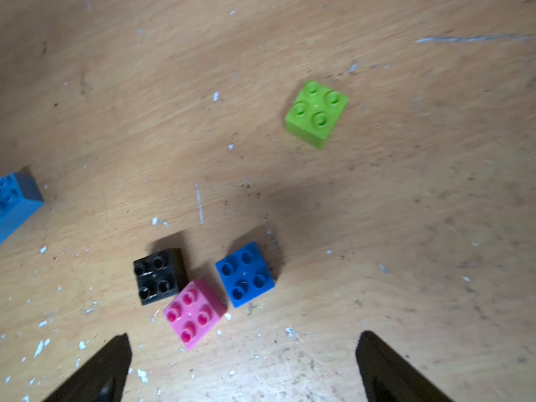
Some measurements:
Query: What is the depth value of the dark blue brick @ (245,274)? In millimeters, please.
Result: 160 mm
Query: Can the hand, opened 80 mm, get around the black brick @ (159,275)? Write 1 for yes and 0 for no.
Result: 1
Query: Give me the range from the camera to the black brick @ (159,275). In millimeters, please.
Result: 174 mm
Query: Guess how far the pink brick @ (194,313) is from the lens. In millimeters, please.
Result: 164 mm
